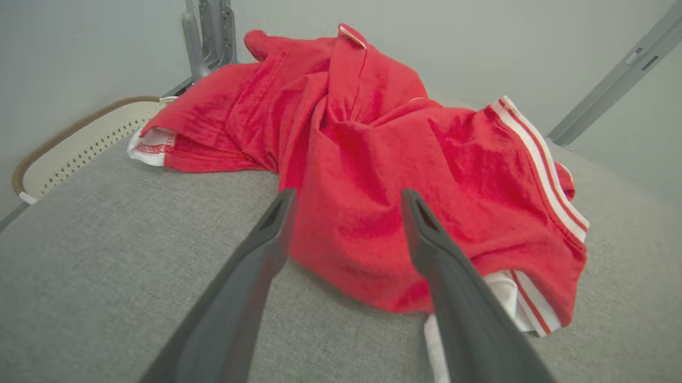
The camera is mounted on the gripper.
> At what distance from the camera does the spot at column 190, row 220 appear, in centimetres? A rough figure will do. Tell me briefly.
The spot at column 190, row 220 is at a depth of 18 centimetres.
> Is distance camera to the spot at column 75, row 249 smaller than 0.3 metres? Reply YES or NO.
YES
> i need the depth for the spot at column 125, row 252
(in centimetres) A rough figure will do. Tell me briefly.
Along the camera's viewing axis, the spot at column 125, row 252 is 16 centimetres out.
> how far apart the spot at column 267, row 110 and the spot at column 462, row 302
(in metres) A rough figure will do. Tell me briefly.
Straight-line distance, the spot at column 267, row 110 to the spot at column 462, row 302: 0.19 metres.
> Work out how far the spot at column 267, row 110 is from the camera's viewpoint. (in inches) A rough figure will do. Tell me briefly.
The z-distance from the camera to the spot at column 267, row 110 is 8 inches.
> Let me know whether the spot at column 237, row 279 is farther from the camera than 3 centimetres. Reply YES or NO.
YES
